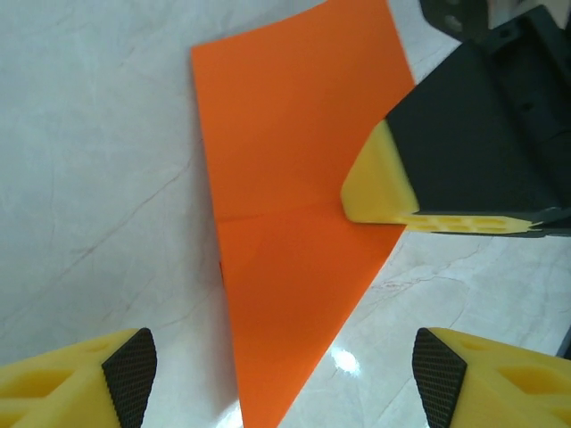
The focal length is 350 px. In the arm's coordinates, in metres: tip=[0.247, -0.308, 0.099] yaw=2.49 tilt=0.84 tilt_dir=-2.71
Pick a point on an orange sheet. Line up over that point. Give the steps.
Orange sheet: pixel (296, 91)
Going straight down, the gripper lands at: (201, 332)
Error right in the picture ≈ 0.031 m
Error up in the picture ≈ 0.114 m
Picture right, in the arm's axes = (cos(yaw), sin(yaw)) = (cos(2.49), sin(2.49)) = (-0.795, 0.606)
Picture up, in the arm's axes = (-sin(yaw), cos(yaw)) = (-0.606, -0.795)
Move = error right × picture right + error up × picture up = 0.031 × (-0.795, 0.606) + 0.114 × (-0.606, -0.795) = (-0.094, -0.072) m
Target = tip + move = (0.247, -0.308) + (-0.094, -0.072) = (0.153, -0.380) m
Length of the move = √((-0.094)² + (-0.072)²) = 0.118 m
Already lined up (within 0.02 m)? 0.118 ≥ 0.02, so no
